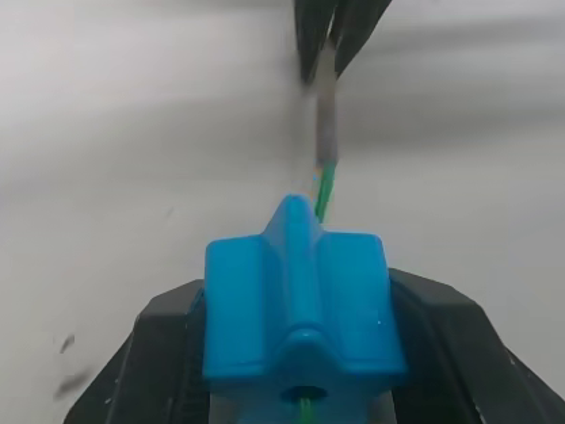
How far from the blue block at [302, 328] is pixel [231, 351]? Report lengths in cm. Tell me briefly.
The 3D distance between pixel [231, 351] and the blue block at [302, 328] comes to 1.3 cm.
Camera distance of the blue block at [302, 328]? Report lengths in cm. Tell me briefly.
The blue block at [302, 328] appears at a camera distance of 7.2 cm.
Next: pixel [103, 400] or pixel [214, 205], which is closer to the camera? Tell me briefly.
Of pixel [214, 205] and pixel [103, 400], the one nearer the lens is pixel [103, 400].
